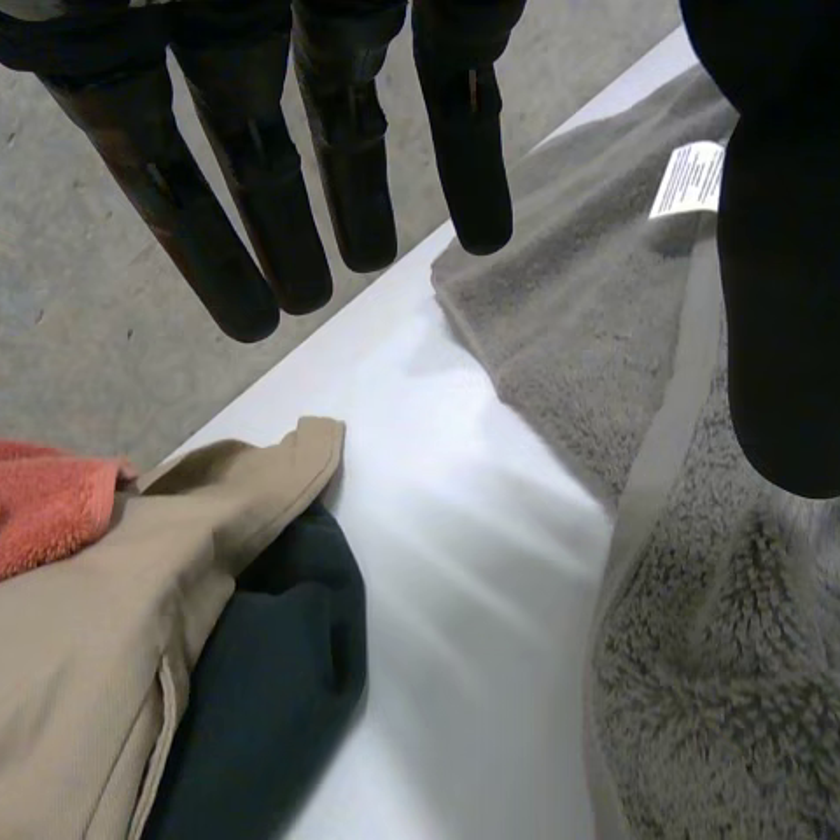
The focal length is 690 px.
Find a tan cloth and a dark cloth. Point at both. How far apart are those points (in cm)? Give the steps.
Tan cloth: at (63, 665), depth ≈ 19.2 cm
Dark cloth: at (280, 665), depth ≈ 21.0 cm
Gap in the image plane ≈ 5.7 cm
Depth gap = 21.0 − 19.2 = 1.8 cm
Distance = √(gap in the image plane² + depth gap²) = √(5.7² + 1.8²) = 6.0 cm
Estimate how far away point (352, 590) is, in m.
0.259
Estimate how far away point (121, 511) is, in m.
0.273
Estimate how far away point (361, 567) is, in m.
0.279
